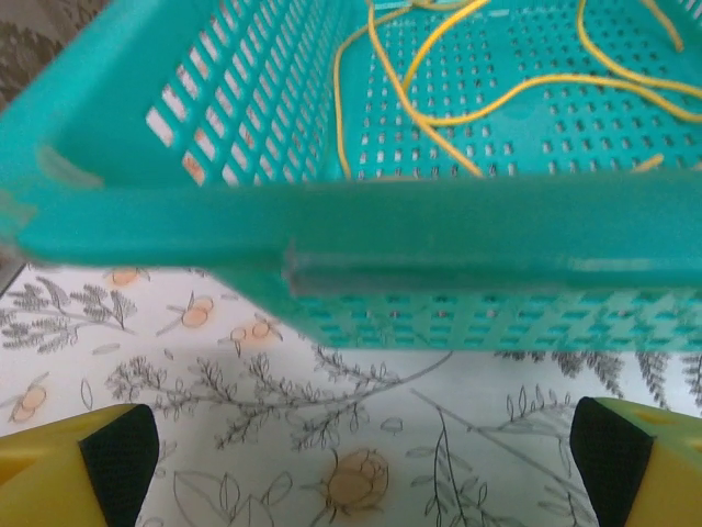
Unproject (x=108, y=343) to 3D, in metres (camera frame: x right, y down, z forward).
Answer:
(-0.102, 0.032, 0.175)

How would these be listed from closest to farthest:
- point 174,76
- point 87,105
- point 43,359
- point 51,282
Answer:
point 87,105 < point 174,76 < point 43,359 < point 51,282

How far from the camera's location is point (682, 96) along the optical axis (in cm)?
21.3

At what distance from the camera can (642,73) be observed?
23.1 centimetres

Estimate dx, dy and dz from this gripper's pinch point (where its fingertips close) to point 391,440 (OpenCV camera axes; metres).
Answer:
(0.010, 0.022, 0.043)

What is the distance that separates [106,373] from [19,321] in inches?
2.38

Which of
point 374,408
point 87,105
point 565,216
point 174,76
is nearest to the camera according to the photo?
point 565,216

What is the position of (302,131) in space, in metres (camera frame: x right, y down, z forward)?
(-0.023, -0.059, 0.189)

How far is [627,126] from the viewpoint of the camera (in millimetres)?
207

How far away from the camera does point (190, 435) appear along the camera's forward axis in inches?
5.76

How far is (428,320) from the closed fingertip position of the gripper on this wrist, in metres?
0.032

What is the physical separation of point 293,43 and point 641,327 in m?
0.177

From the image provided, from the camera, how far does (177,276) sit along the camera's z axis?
0.630 feet

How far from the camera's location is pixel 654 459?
0.069m

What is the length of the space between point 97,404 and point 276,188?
0.147 m

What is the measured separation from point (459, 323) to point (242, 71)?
11.6cm

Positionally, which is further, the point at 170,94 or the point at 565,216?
the point at 170,94

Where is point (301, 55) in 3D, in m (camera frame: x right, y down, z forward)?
(-0.025, -0.099, 0.201)

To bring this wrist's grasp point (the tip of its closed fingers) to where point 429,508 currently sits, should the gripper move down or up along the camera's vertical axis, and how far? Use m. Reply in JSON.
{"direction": "down", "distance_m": 0.037}

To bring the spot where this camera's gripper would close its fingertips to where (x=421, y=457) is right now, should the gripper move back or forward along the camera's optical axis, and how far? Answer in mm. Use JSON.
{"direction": "forward", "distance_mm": 38}

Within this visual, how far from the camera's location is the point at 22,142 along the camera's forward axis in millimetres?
73

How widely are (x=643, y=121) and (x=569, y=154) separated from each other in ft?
0.144

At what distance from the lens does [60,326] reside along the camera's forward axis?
0.183m

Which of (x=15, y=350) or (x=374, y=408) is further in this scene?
(x=15, y=350)

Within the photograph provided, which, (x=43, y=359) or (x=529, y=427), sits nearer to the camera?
(x=529, y=427)

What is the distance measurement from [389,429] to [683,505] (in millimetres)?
86

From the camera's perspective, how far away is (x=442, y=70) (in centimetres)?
26.1
